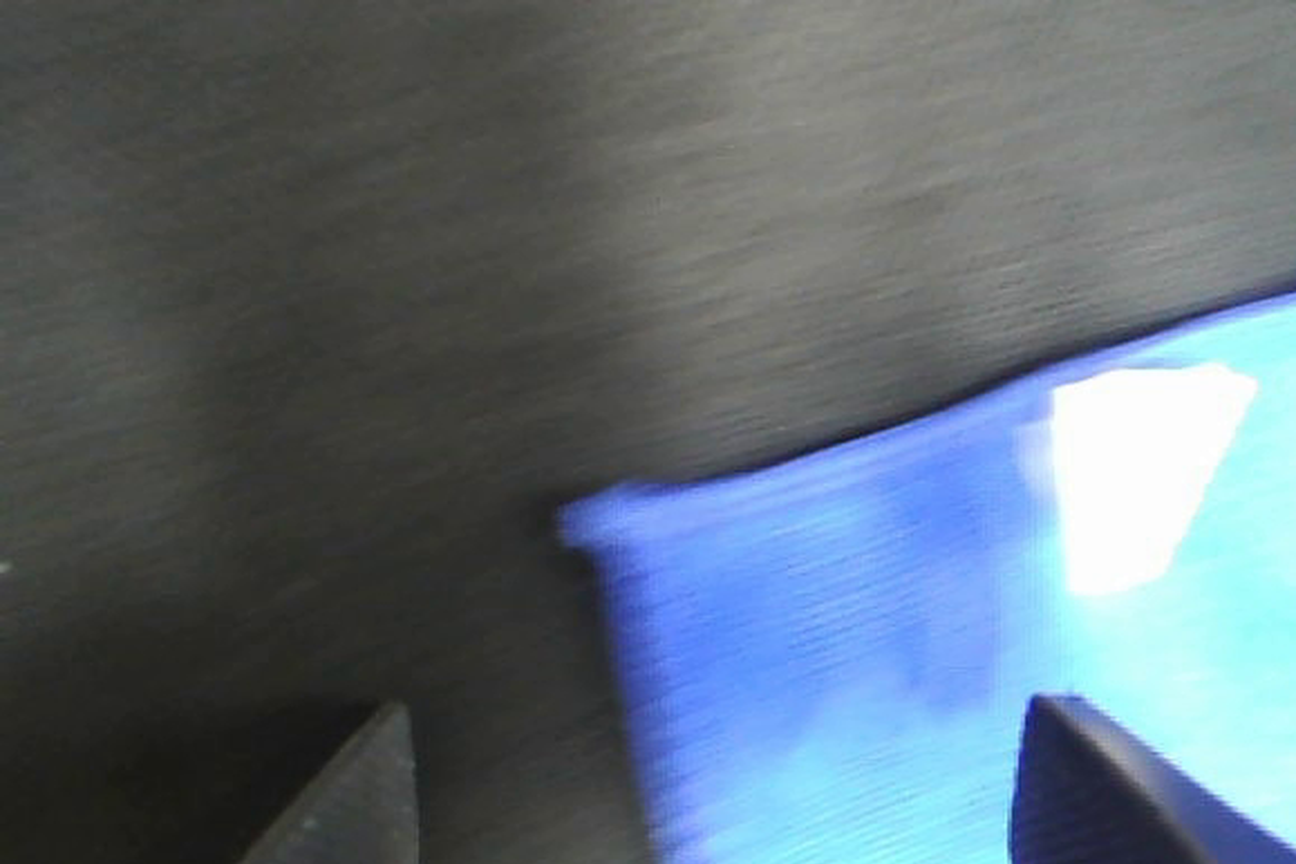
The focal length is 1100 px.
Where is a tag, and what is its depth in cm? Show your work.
Position in the image: (1142, 471)
Endpoints: (1148, 367), (1162, 573)
Size in pixels = √((1162 - 1148)² + (573 - 367)²) = 206 px
Actual size ≈ 2.8 cm
Depth = focal length · actual size / size in pixels = 1100 · 2.8 / 206 = 15.0 cm
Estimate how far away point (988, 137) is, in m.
0.14
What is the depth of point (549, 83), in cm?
11.7
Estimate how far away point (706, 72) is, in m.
0.12
